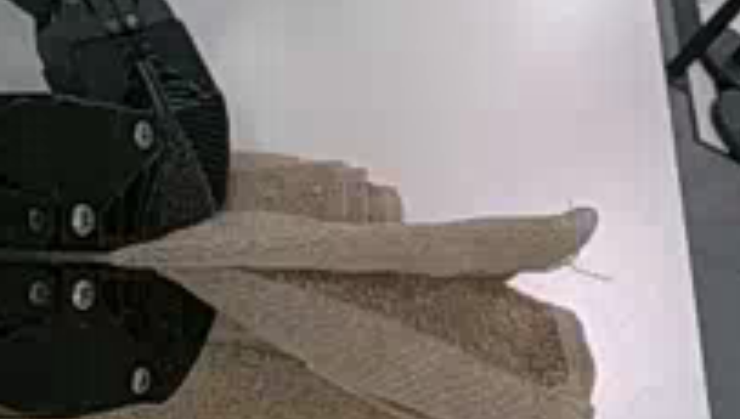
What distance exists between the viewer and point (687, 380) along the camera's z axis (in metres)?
0.40

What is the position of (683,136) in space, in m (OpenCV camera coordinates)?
(0.838, -0.197, 2.035)

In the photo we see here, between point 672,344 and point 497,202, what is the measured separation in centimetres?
12.4

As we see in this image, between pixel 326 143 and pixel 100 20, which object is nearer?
pixel 100 20

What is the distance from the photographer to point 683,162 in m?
1.97

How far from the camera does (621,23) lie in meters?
0.59

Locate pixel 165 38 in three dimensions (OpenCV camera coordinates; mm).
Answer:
(-77, -66, 325)

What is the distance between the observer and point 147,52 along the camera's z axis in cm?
32.0

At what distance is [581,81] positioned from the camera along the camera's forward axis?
0.52 meters

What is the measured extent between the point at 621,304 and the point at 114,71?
27.3 cm

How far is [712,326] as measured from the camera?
5.425ft

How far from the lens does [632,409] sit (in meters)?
0.38

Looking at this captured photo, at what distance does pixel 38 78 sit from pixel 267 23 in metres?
0.12

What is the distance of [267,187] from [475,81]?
17.6 centimetres

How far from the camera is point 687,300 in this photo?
17.20 inches

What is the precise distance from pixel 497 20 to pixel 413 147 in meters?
0.15

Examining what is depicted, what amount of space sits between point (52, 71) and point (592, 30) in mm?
379

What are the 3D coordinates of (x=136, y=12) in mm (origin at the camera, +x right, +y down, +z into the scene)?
(-87, -75, 321)

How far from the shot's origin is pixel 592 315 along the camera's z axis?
405 mm
